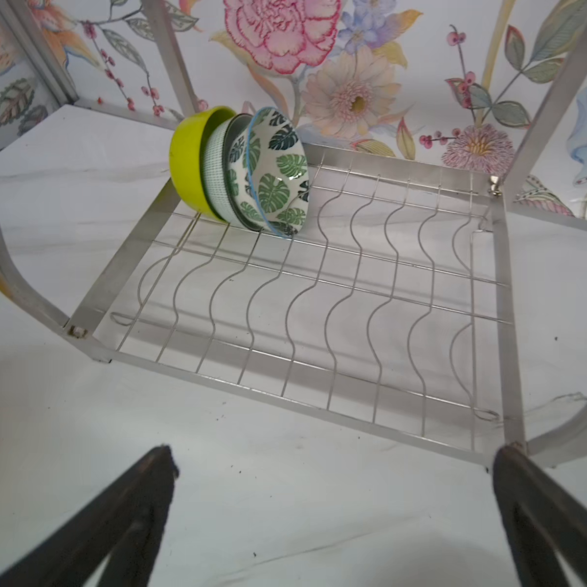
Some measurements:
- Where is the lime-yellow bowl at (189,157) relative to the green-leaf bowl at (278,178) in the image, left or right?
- Left
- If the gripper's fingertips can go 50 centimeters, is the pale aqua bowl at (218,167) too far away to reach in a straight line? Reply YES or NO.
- NO
